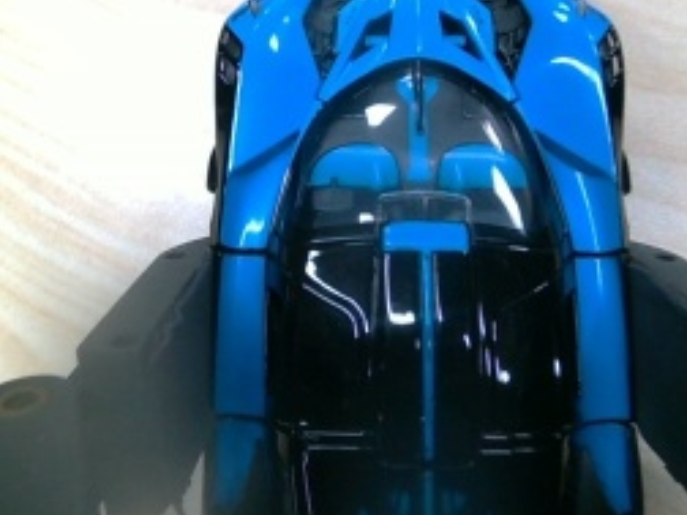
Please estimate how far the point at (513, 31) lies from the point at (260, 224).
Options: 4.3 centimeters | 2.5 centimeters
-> 4.3 centimeters
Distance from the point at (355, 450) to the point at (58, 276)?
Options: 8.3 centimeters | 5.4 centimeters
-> 8.3 centimeters
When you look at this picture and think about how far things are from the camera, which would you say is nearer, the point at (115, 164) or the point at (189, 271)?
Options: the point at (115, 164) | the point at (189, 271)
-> the point at (189, 271)
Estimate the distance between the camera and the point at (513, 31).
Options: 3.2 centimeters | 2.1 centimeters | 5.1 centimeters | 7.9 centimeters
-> 7.9 centimeters
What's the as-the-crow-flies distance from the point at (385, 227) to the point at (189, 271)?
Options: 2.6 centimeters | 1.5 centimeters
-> 2.6 centimeters
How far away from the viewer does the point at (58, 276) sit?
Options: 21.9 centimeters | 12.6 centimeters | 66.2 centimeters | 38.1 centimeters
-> 12.6 centimeters
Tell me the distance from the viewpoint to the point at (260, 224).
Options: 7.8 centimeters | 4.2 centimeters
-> 7.8 centimeters
